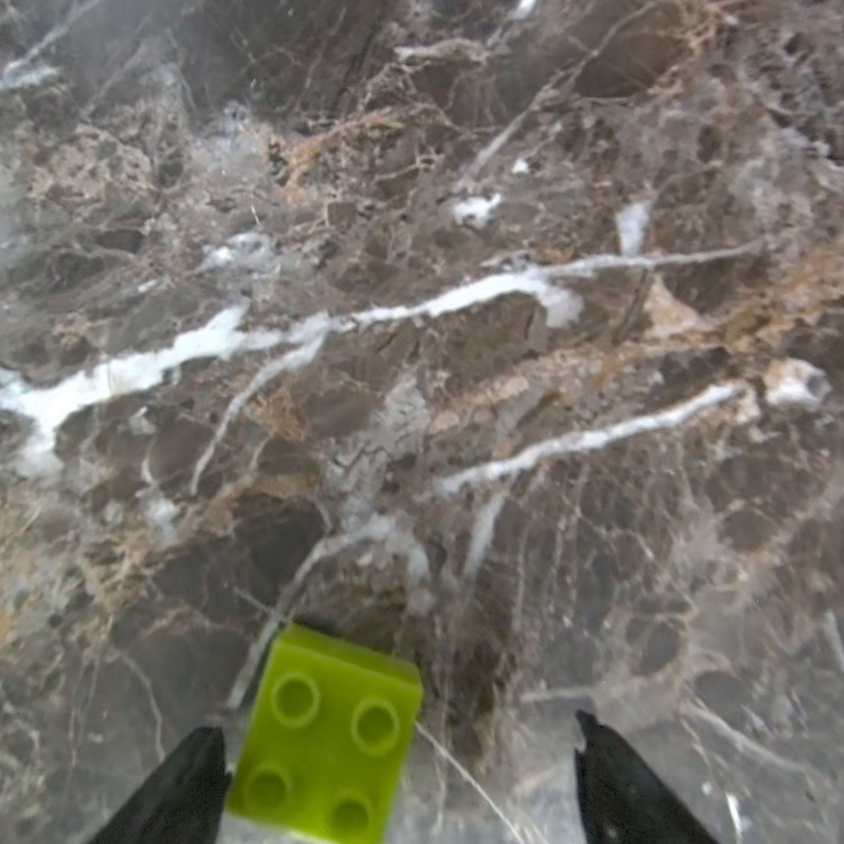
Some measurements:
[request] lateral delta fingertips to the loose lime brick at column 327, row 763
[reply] 1.4 cm to the left
